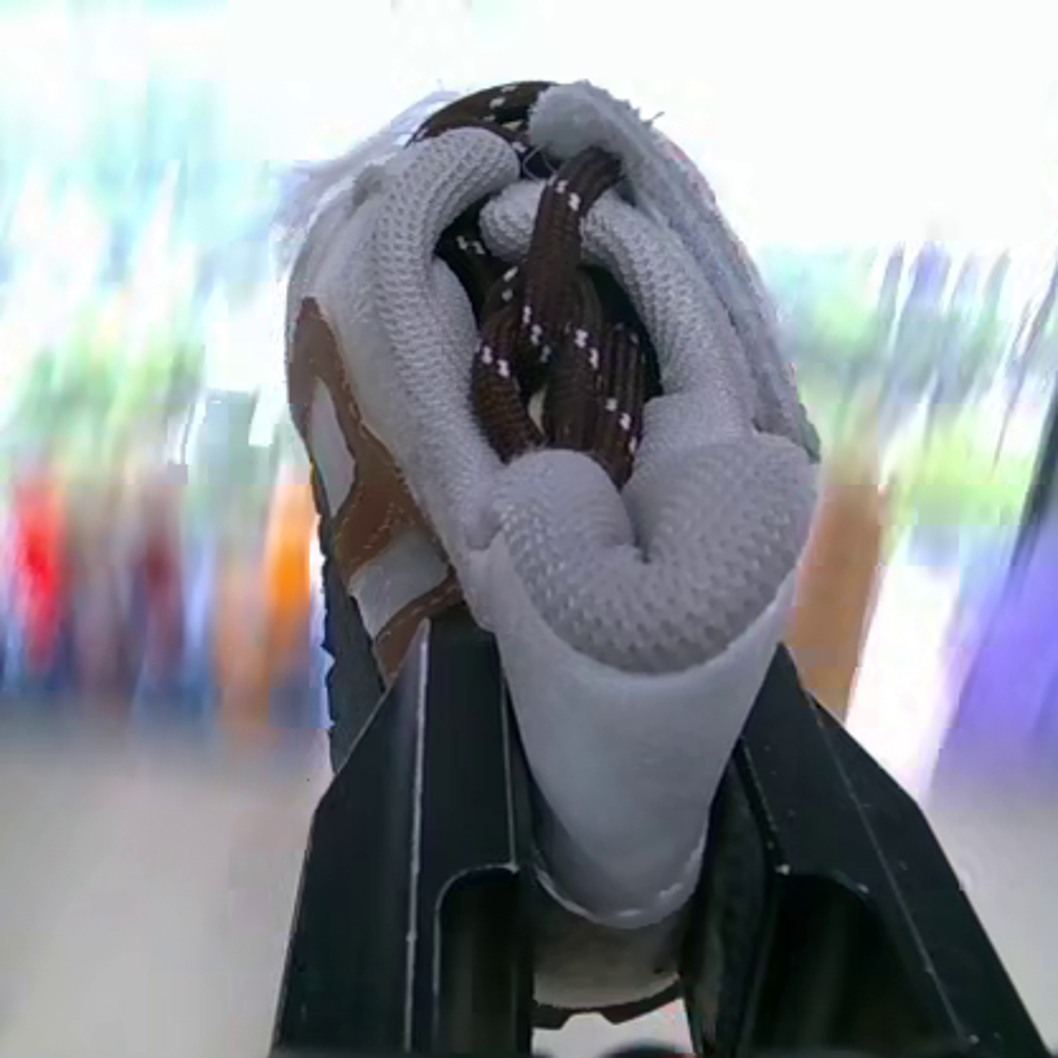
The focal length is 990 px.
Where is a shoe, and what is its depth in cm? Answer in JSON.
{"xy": [549, 414], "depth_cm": 8.1}
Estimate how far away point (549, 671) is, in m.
0.063
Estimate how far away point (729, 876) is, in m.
0.066
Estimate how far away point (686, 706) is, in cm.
6.1
